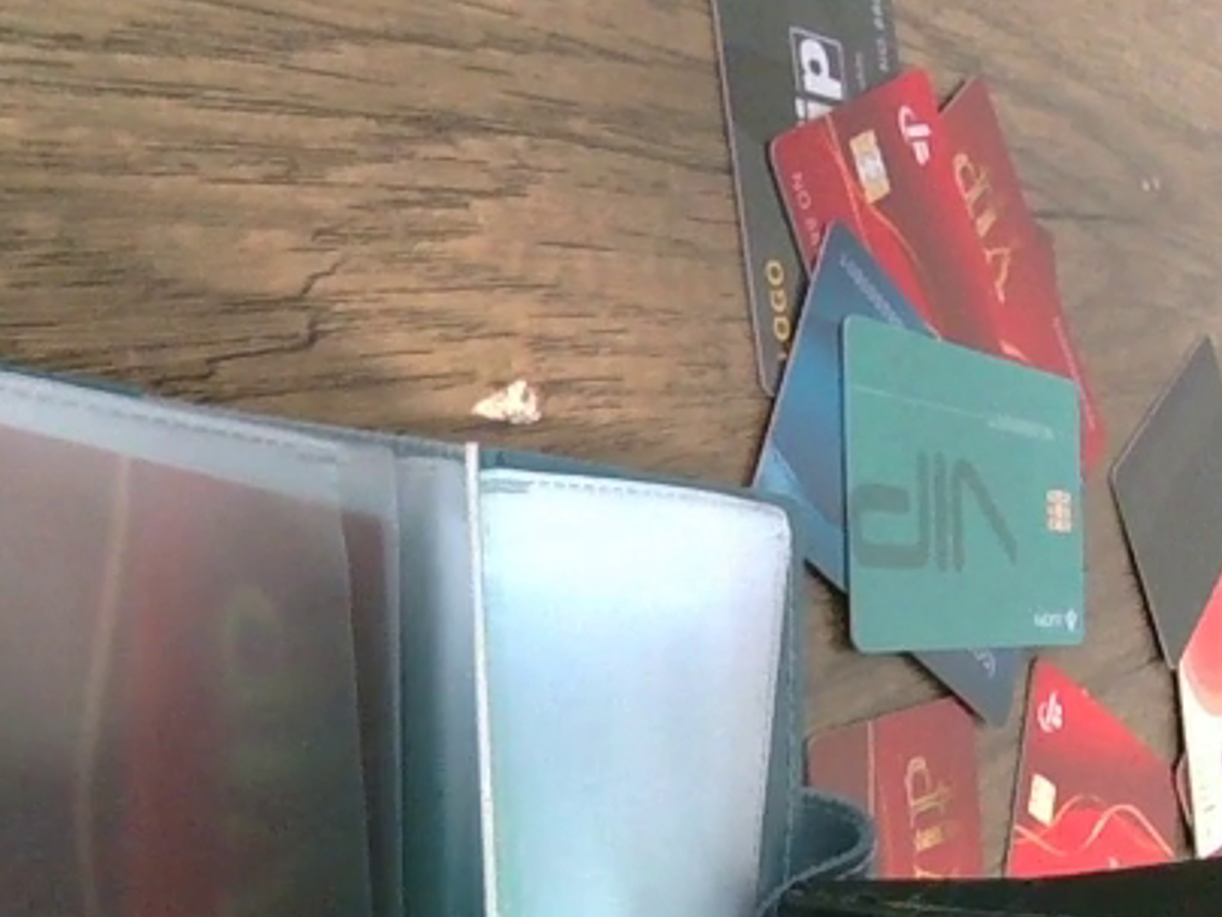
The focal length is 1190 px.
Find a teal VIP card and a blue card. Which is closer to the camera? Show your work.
Teal VIP card: pixel (960, 440), depth ≈ 21.1 cm
Blue card: pixel (800, 461), depth ≈ 18.0 cm
Compare the depths: 18.0 < 21.1
Closer: blue card
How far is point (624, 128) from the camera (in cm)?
15.8
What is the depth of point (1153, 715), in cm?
28.1
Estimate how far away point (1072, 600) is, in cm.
23.9
